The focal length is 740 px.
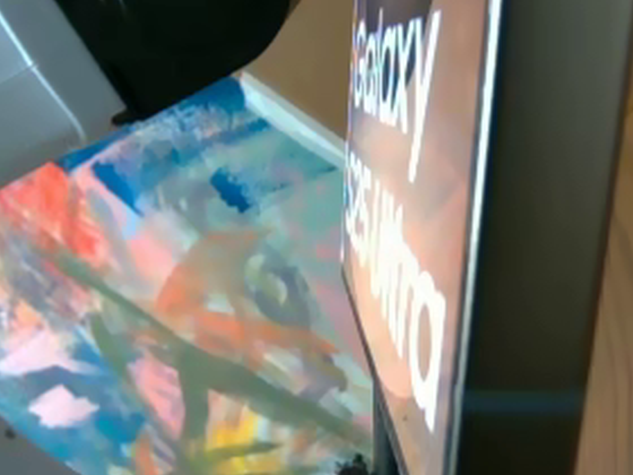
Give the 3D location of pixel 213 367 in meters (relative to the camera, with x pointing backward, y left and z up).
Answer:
(-1.156, 0.157, -0.202)

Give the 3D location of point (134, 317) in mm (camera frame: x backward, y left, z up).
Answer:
(-1135, 272, -122)

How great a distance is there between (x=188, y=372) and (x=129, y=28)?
1022 millimetres

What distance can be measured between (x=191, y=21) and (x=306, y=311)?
84.3 centimetres

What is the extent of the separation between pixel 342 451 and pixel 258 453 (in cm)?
15.5

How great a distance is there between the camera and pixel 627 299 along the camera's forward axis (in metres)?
0.54

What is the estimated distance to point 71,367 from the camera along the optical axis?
1248 mm

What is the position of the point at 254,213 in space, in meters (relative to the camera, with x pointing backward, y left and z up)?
(-0.956, 0.077, 0.030)

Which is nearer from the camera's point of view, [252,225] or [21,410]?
[252,225]

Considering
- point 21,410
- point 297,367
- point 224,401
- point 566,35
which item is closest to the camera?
point 566,35

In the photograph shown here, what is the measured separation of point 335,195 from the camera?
2.974 ft

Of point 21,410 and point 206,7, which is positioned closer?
point 206,7

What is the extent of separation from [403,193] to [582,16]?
0.03 meters

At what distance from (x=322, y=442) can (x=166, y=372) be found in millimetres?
274

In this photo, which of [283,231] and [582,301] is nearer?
[582,301]

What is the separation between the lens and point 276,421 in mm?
1194

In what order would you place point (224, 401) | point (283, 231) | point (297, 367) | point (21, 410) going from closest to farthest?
1. point (283, 231)
2. point (297, 367)
3. point (224, 401)
4. point (21, 410)

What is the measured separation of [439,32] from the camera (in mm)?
60

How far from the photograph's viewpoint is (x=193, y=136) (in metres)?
0.91

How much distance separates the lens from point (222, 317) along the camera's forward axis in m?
1.08

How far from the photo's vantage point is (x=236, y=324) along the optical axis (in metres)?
1.09

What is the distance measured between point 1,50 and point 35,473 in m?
0.20

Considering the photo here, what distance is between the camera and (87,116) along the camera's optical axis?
0.22m
